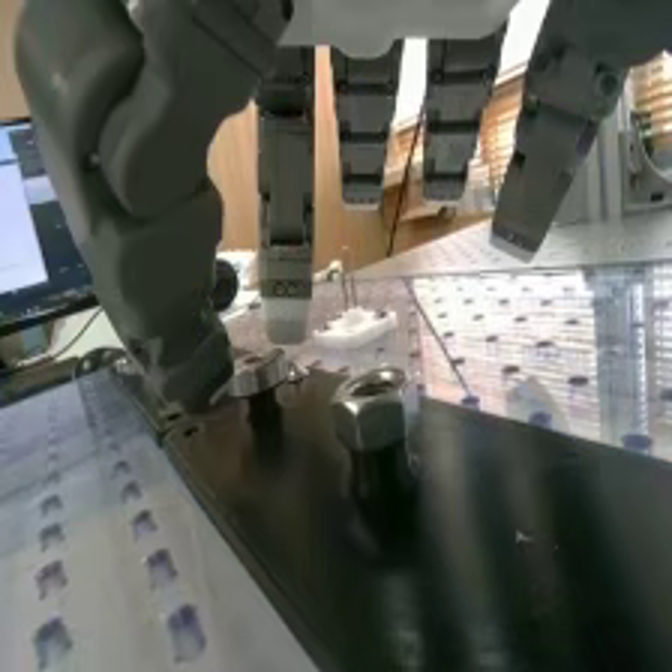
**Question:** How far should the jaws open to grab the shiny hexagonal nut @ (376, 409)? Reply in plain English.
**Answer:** It measures about 0.8 in.

